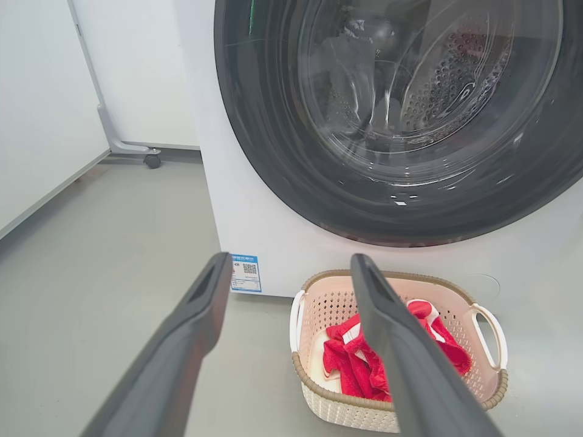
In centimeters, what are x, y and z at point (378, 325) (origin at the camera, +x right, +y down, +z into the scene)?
(2.3, 2.8, 7.9)

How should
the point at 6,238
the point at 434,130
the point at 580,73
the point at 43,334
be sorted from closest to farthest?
the point at 580,73 → the point at 434,130 → the point at 43,334 → the point at 6,238

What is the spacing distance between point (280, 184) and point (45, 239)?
767 millimetres

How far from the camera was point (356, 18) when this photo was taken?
34.7cm

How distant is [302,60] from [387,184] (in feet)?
0.664

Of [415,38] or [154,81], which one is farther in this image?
[154,81]

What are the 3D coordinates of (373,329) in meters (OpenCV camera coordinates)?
(0.022, 0.031, 0.083)

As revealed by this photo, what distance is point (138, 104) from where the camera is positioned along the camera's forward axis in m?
1.069

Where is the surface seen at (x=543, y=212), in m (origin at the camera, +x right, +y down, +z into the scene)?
(0.369, -0.009, 0.423)

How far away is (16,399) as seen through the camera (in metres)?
0.477

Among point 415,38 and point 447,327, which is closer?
point 415,38

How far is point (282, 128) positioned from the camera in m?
0.397

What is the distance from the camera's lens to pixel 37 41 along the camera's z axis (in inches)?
30.62

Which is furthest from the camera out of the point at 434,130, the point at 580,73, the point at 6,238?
the point at 6,238

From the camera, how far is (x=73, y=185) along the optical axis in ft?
3.467

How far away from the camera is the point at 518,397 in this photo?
475 millimetres

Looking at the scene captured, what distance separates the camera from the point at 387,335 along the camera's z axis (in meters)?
0.075

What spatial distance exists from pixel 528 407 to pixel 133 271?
0.811 meters

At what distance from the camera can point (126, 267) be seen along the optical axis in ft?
2.371

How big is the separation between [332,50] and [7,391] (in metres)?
0.737

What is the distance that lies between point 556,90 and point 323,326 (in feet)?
1.565

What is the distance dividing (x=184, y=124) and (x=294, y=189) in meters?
0.827

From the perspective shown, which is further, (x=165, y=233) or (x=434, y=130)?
(x=165, y=233)
